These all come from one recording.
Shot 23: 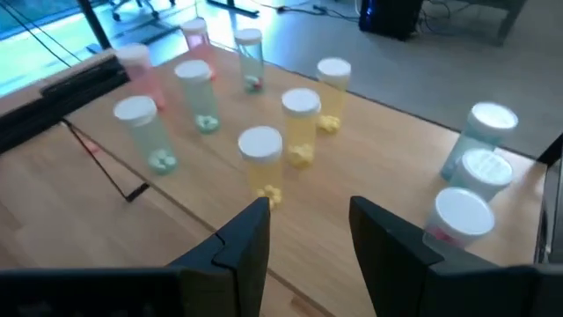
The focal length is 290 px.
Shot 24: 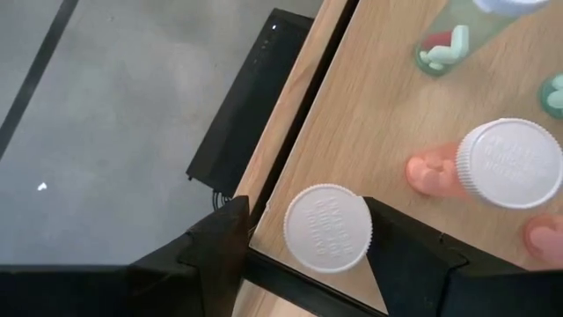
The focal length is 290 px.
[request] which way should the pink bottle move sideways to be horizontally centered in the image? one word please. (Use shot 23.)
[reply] right
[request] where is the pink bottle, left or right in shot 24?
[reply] right
